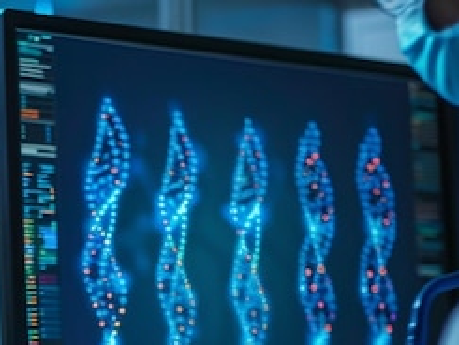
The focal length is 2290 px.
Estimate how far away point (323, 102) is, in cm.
296.1
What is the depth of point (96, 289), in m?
2.751
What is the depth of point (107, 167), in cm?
278.0
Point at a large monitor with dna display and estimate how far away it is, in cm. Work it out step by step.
Pixel: (207, 237)
Endpoints: (0, 203), (443, 270)
Size in the image = √((443 - 0)² + (270 - 203)²) = 448 px
Real size ≈ 55.5 cm
Distance from the camera = focal length × real size / size in the image = 2290 × 55.5 / 448 = 283.7 cm
